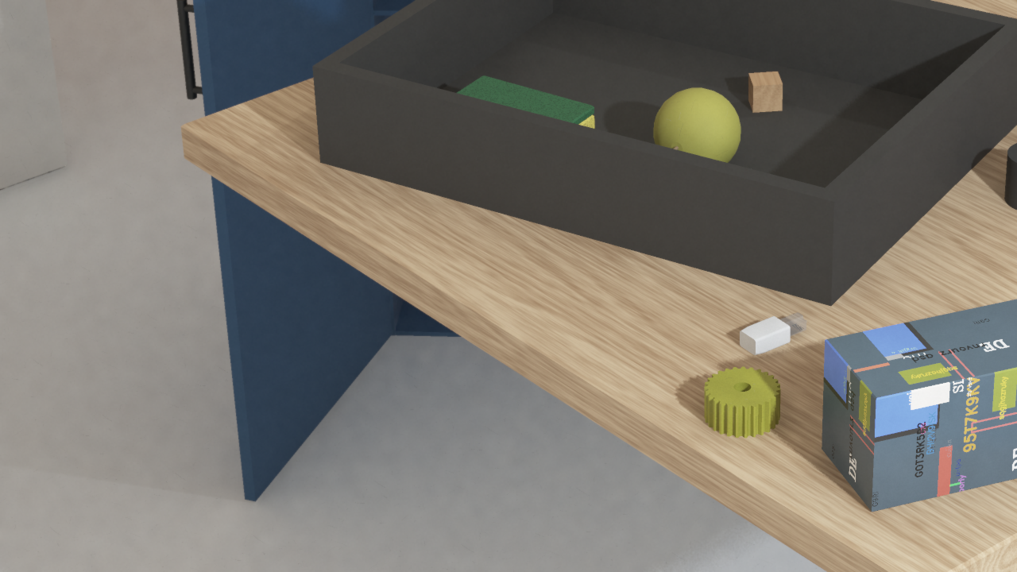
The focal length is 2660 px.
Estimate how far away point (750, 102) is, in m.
1.916
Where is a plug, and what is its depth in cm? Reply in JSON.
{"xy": [771, 333], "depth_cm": 162.8}
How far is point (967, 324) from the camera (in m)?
1.507
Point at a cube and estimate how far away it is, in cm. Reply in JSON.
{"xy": [765, 91], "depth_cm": 189.9}
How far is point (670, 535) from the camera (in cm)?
299.9
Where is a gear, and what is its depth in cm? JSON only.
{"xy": [742, 402], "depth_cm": 154.6}
